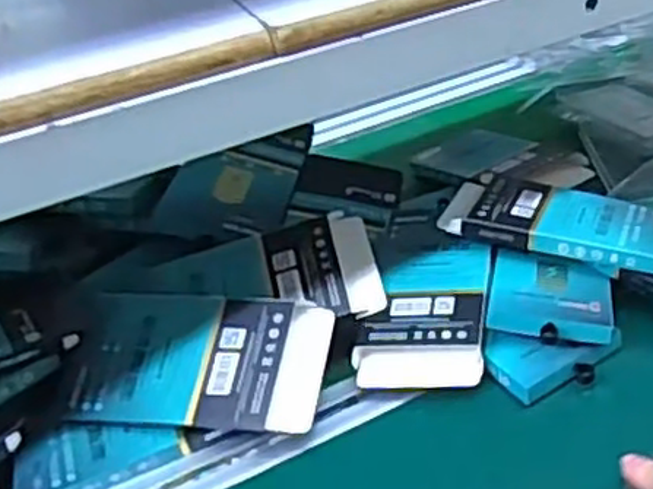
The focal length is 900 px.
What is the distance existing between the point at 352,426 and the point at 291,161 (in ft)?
0.766

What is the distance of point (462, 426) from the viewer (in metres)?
0.531

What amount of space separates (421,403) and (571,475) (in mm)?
108

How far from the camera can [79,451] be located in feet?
1.857

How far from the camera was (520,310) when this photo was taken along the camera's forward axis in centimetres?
55.5

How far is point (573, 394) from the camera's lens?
527 mm

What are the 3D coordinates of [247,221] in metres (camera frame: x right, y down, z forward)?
(-0.050, -0.017, 0.655)

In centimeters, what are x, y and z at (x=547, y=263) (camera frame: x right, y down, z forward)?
(14.8, 1.3, 59.7)

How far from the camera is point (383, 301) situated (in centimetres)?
58.9

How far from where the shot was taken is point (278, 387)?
0.543 m

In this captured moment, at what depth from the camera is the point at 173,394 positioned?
0.562m

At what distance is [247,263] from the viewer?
0.613 meters

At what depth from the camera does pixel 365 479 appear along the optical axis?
1.690 feet

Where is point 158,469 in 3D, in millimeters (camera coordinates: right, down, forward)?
(-89, 126, 556)

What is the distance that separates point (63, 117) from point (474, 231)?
0.263 meters

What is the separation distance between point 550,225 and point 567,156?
0.131 meters

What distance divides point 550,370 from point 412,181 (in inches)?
10.64
